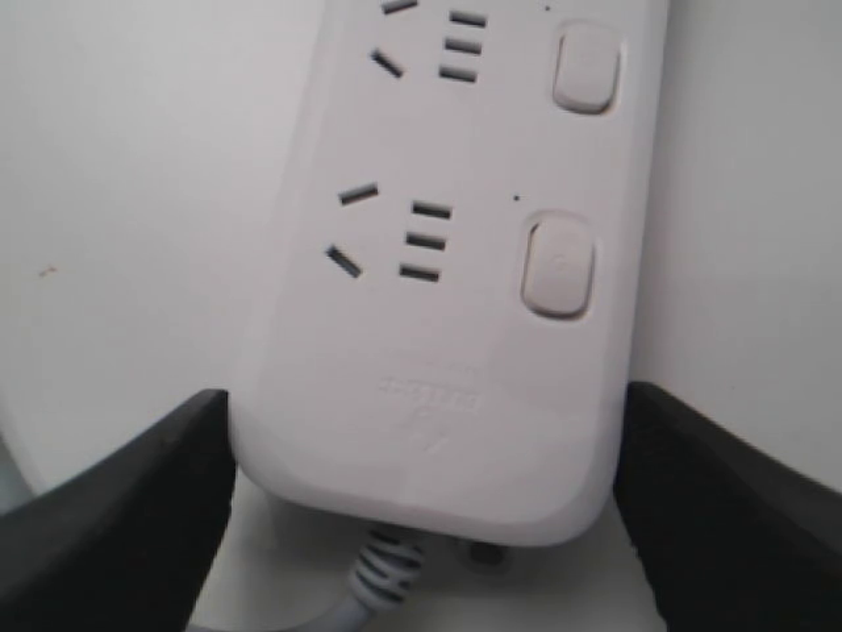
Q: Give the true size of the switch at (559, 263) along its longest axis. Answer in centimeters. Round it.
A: Roughly 2 centimeters.
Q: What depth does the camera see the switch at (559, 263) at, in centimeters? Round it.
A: Roughly 12 centimeters.
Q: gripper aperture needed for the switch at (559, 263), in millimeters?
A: Roughly 12 millimeters.
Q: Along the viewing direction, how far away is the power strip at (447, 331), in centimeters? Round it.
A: Roughly 11 centimeters.
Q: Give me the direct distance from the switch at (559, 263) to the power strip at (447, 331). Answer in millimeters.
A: Roughly 24 millimeters.
